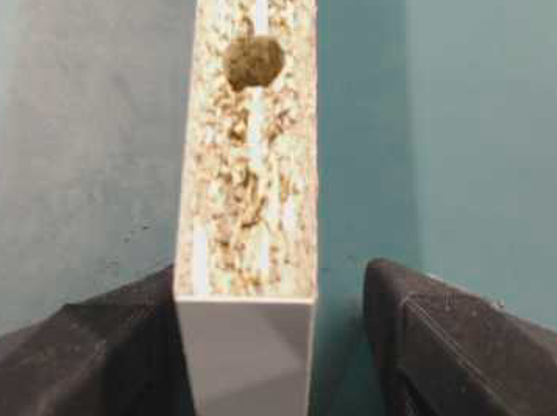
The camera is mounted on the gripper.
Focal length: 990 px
Question: Where along the depth axis is the surface at 75,100, counting from the camera? No need to be exact.
Answer: 0.17 meters

Question: At what distance from the camera does the surface at 420,208 appear? No need to be exact.
Answer: 0.16 meters

Question: What distance is the surface at 131,25 from the camera at? No need to be exact.
Answer: 0.18 meters

